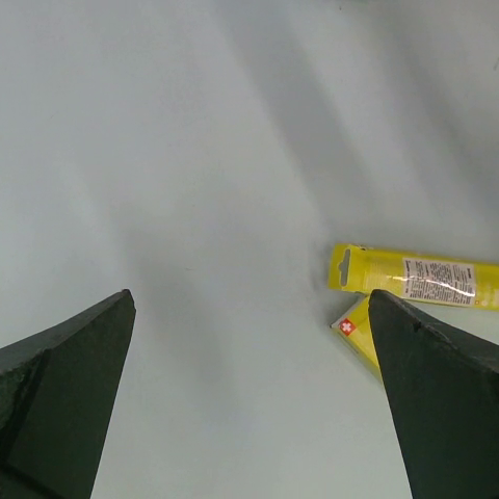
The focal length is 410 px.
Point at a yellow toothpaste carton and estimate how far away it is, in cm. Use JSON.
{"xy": [361, 269], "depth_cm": 30.4}
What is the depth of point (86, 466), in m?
0.109
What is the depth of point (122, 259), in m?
0.340
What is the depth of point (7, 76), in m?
0.362
